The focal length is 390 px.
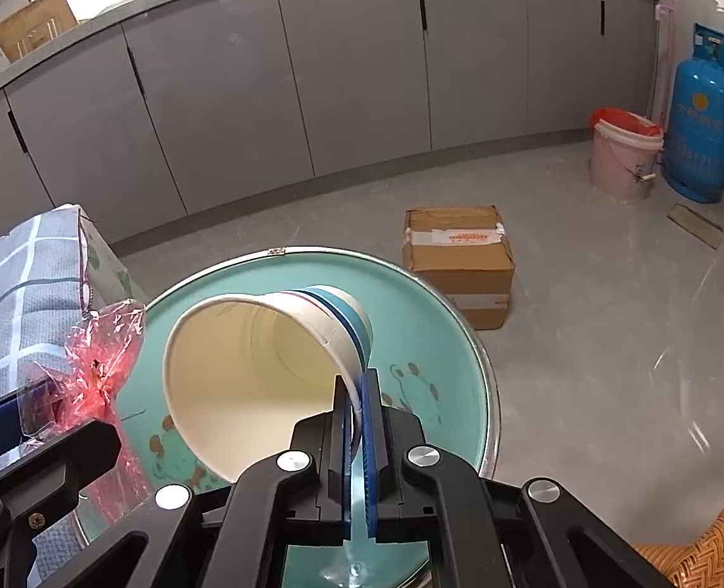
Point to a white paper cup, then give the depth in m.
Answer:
[254, 371], 0.140 m

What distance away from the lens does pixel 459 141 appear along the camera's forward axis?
124.7 cm

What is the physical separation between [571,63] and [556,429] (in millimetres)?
1296

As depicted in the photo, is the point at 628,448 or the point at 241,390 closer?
the point at 241,390

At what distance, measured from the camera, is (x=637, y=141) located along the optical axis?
0.90 meters

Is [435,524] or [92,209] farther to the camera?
[92,209]

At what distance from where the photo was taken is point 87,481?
0.08m

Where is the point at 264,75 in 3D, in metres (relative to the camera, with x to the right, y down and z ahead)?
(-0.264, -0.601, 0.929)

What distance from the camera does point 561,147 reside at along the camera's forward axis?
136.0cm

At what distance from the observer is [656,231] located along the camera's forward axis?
0.96 m

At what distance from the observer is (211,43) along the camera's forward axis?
0.82 m

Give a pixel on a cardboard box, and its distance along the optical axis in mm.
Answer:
(459, 258), 719 mm

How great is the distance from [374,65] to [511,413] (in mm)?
976

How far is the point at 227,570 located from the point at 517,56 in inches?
56.58

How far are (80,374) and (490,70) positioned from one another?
1.35m

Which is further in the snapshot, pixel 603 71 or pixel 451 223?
pixel 603 71

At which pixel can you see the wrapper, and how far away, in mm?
[103,371], 143 mm

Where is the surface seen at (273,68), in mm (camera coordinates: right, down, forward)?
(-240, -618, 921)

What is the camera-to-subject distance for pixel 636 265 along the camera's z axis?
87.0cm

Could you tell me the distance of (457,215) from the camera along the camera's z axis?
80.8 cm

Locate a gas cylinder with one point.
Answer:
(701, 119)
